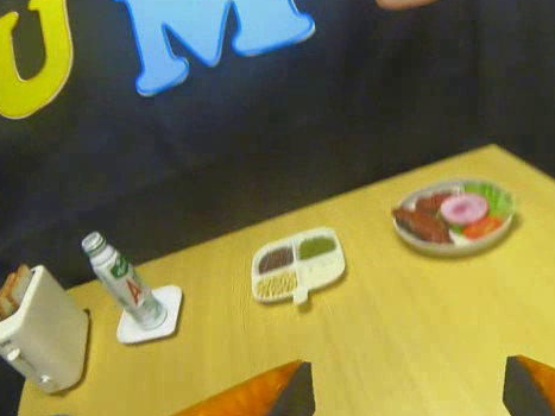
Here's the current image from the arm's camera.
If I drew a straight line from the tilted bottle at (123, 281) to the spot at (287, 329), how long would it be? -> about 0.286 meters
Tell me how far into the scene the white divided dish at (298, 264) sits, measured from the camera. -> about 0.613 meters
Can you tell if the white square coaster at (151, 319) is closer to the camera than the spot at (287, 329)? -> no
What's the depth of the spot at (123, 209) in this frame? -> about 0.745 meters
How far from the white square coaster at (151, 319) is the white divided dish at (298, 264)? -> about 0.282 meters
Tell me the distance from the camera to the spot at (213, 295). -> about 0.633 meters
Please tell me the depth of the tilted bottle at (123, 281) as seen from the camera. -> about 0.583 meters
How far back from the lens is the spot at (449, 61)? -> about 0.627 meters
